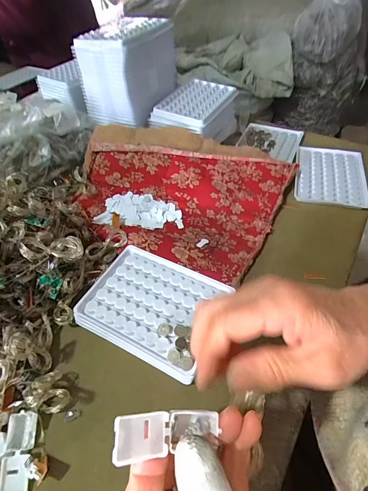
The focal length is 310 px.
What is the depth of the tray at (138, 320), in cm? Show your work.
Opposite edges: (73, 310), (195, 365)
Physical span ≈ 13.1 cm
Span in pixels = √((195 - 73)² + (365 - 310)²) = 134 px
Distance from the camera = focal length · physical span / span in pixels = 310 · 13.1 / 134 = 30.3 cm
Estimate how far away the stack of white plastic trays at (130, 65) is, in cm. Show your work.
Opposite edges: (123, 17), (123, 125)
Physical span ≈ 16.5 cm
Span in pixels = 125 - 17 = 108 px
Distance from the camera = focal length · physical span / span in pixels = 310 · 16.5 / 108 = 47.4 cm
